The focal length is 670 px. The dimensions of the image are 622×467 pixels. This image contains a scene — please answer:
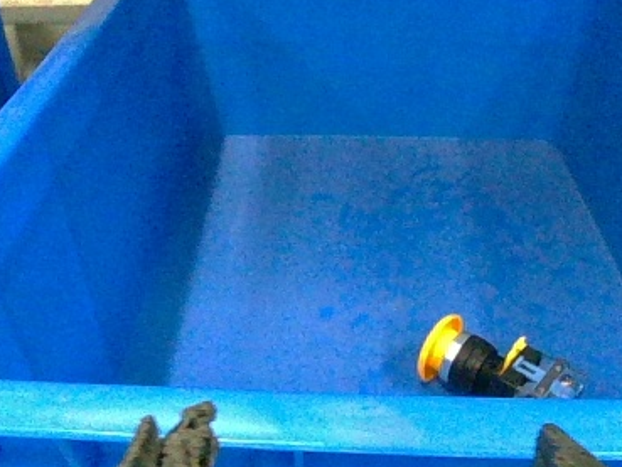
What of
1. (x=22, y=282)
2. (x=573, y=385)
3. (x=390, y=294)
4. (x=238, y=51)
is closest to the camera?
(x=22, y=282)

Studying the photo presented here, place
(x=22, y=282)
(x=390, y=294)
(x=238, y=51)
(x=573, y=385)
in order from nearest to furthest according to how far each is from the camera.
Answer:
1. (x=22, y=282)
2. (x=573, y=385)
3. (x=390, y=294)
4. (x=238, y=51)

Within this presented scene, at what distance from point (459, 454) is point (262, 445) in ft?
0.133

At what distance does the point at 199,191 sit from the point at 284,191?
0.211 feet

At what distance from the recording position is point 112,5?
36.0 centimetres

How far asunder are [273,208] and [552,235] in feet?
0.652

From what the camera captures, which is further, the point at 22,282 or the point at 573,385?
the point at 573,385

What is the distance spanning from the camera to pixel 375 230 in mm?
478

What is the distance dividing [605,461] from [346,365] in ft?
0.751

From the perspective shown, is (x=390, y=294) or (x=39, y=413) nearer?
(x=39, y=413)

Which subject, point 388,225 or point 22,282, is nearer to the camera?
point 22,282

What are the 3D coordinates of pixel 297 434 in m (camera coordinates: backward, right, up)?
(-0.137, -0.003, -0.042)

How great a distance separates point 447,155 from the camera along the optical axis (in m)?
0.557

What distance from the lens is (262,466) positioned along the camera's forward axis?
0.495 feet

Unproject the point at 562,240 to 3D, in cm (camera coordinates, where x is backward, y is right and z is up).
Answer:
(-46.2, 17.3, -0.5)

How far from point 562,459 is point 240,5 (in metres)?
0.490

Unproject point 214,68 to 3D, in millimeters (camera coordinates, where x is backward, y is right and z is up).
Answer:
(-554, -77, 132)

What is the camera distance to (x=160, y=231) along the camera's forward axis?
440mm

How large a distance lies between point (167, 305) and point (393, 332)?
0.138m

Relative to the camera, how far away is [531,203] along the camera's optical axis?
500 millimetres

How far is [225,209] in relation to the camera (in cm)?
50.0

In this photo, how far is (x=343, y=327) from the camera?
396mm

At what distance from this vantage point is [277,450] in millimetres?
149
